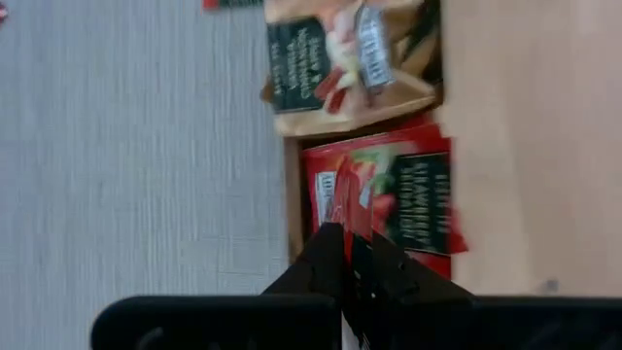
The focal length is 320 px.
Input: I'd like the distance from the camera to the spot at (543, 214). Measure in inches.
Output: around 7.6 in
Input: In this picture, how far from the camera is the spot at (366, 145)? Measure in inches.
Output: around 6.1 in
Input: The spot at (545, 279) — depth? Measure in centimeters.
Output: around 19.1 cm
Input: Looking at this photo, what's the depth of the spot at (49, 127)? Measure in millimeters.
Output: around 257 mm
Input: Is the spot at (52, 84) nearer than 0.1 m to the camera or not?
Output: no
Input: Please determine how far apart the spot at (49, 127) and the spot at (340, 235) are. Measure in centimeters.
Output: around 28.7 cm
